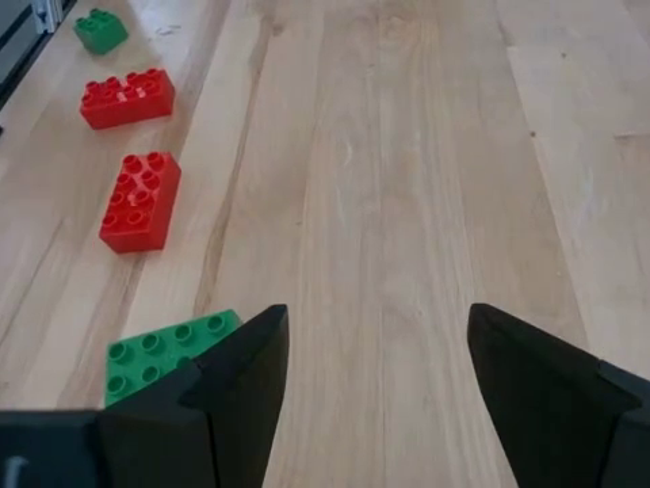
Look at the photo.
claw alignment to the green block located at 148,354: 9.7 centimeters to the left; 6.2 centimeters down
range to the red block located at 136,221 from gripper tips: 18.7 centimeters
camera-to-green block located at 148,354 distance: 20.3 centimeters
